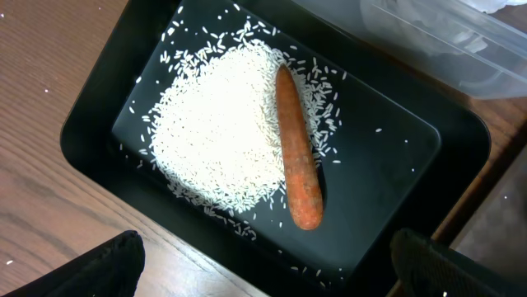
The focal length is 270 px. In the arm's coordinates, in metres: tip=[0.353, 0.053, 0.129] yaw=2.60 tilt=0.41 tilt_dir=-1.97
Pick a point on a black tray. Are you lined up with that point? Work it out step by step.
Black tray: pixel (396, 185)
Spot straight below the gripper: (273, 180)
Gap right in the picture ≈ 0.103 m
Gap up in the picture ≈ -0.002 m
Picture right, in the arm's axes = (cos(yaw), sin(yaw)) = (cos(2.60), sin(2.60)) = (-0.857, 0.516)
Picture up, in the arm's axes = (-sin(yaw), cos(yaw)) = (-0.516, -0.857)
Move = gap right × picture right + gap up × picture up = 0.103 × (-0.857, 0.516) + (-0.002) × (-0.516, -0.857) = (-0.087, 0.055) m
Target = tip + move = (0.353, 0.053) + (-0.087, 0.055) = (0.266, 0.108) m
Length of the move = √((-0.087)² + 0.055²) = 0.103 m
Lined up (within 0.02 m)? 0.103 ≥ 0.02, so no
